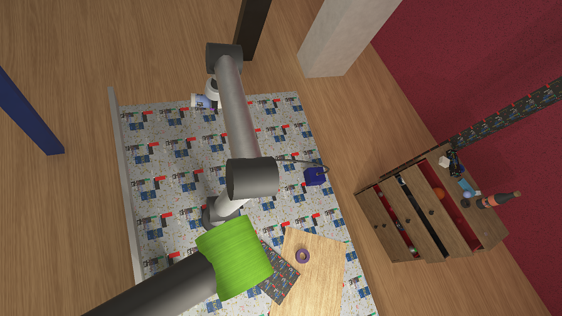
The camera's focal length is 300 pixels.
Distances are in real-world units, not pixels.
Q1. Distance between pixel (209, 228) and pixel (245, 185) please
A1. In the real scene, pixel (209, 228) and pixel (245, 185) are separated by 2.1 feet, point to point.

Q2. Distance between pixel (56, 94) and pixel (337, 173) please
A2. In the real scene, pixel (56, 94) and pixel (337, 173) are separated by 7.2 feet, point to point.

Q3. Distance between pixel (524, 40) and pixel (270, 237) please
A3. In the real scene, pixel (524, 40) and pixel (270, 237) are separated by 7.9 feet, point to point.

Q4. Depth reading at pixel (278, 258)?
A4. Along the camera's viewing axis, pixel (278, 258) is 4.0 feet out.

